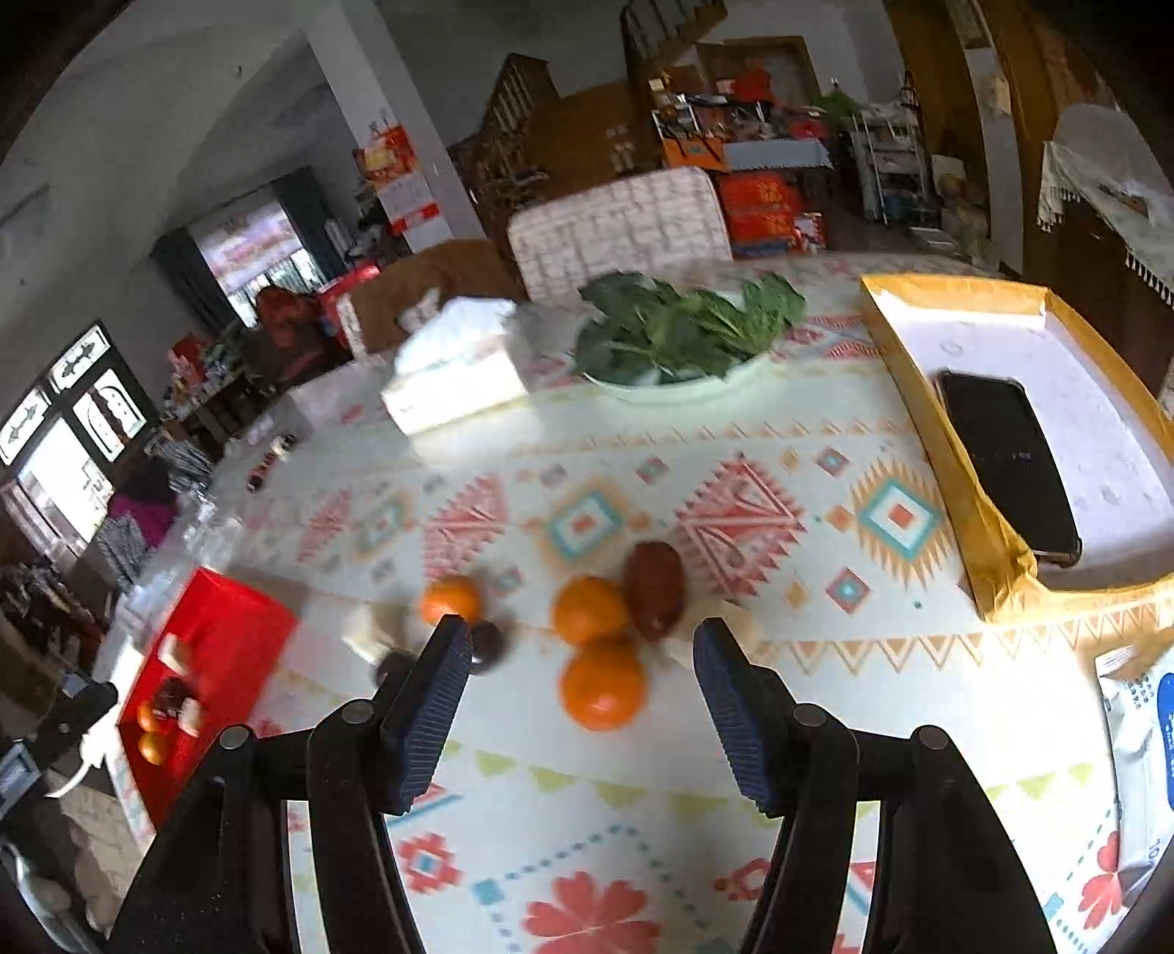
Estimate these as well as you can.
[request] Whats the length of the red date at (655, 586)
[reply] 4.5 centimeters
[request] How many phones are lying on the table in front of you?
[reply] There is one phone on the table.
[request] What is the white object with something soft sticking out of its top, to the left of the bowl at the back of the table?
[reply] It looks like a box of tissues.
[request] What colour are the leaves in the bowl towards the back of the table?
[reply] The leaves are green.
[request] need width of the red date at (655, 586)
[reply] 2.9 centimeters
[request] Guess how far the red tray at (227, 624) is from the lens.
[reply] 33.3 centimeters
